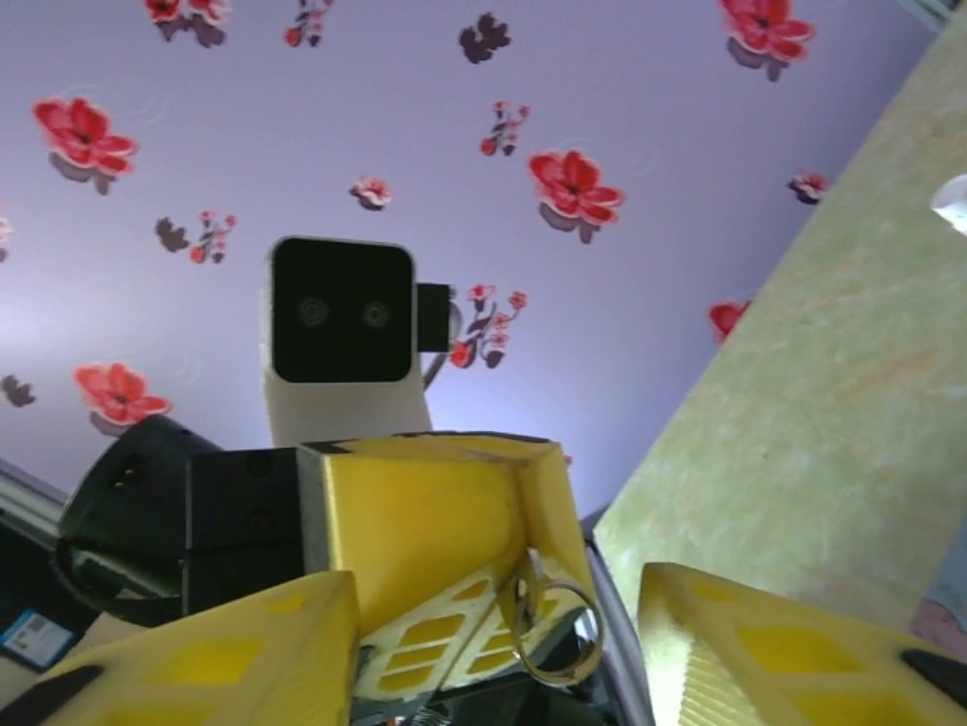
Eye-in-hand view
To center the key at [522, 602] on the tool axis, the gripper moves 0.004 m to the right and 0.001 m down.
